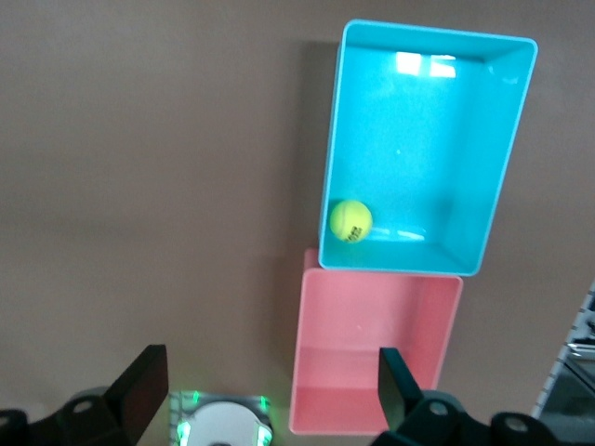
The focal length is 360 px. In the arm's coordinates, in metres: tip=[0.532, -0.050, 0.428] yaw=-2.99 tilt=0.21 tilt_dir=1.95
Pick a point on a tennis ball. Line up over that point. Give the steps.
Tennis ball: at (350, 222)
Going straight down, the gripper lands at: (277, 178)
Offset right in the image ≈ 0.109 m
Offset up in the image ≈ -0.058 m
Image right, in the arm's axes = (cos(yaw), sin(yaw)) = (cos(-2.99), sin(-2.99)) = (-0.989, -0.151)
Image up, in the arm's axes = (-sin(yaw), cos(yaw)) = (0.151, -0.989)
Move = offset right * image right + offset up * image up = 0.109 * (-0.989, -0.151) + (-0.058) * (0.151, -0.989) = (-0.117, 0.041) m
New position = tip + move = (0.532, -0.050) + (-0.117, 0.041) = (0.415, -0.009) m
Distance to move = sqrt((-0.117)^2 + 0.041^2) = 0.124 m
Lined up before moving (within 0.02 m)? 0.124 >= 0.02, so no
